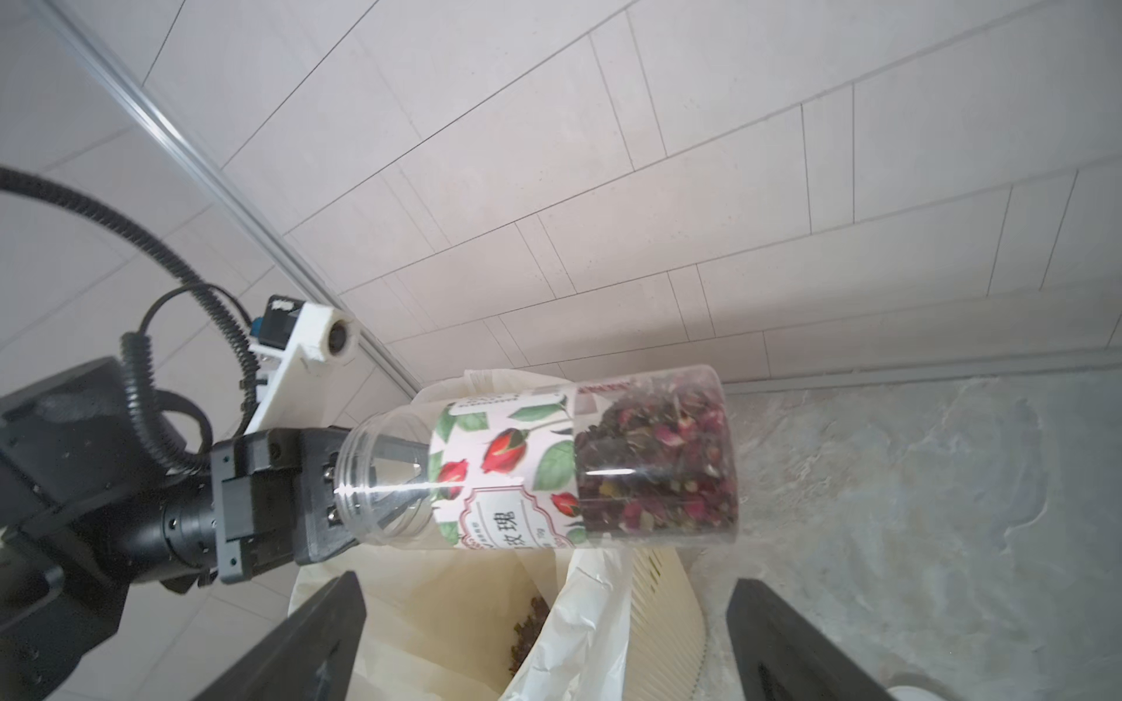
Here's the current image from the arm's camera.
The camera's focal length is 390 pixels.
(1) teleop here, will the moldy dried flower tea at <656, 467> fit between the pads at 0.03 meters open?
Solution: no
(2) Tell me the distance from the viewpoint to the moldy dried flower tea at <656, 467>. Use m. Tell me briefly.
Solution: Approximately 0.131 meters.
